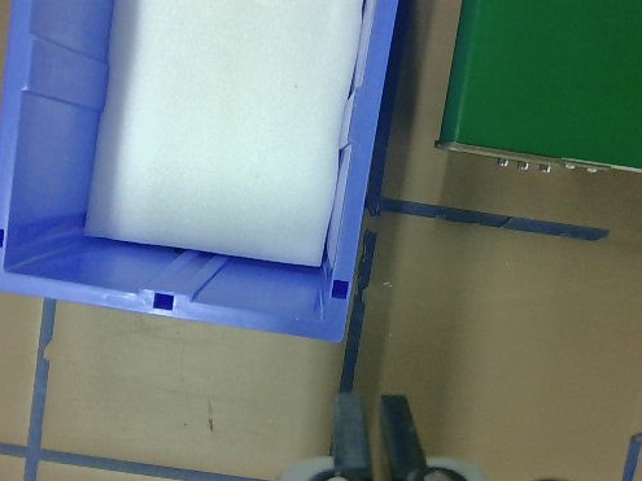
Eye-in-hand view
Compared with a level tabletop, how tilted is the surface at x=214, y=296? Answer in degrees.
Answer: 85 deg
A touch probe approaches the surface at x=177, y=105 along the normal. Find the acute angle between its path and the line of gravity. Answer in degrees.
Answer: 2 deg
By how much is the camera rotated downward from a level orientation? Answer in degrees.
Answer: 83 deg
